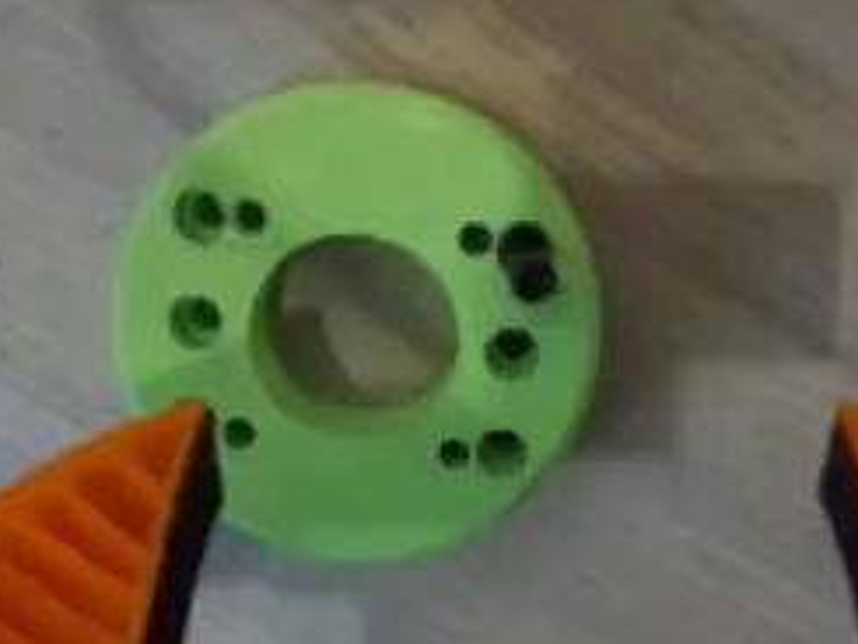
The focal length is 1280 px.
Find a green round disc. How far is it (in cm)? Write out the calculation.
Pixel: (337, 162)
Endpoints: (209, 131), (517, 498)
Size in the image = √((517 - 209)² + (498 - 131)²) = 479 px
Physical size ≈ 8.5 cm
Distance = focal length · physical size / size in the image = 1280 · 8.5 / 479 = 22.7 cm
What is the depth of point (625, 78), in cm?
23.4
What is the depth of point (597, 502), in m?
0.26
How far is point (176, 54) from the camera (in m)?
0.23
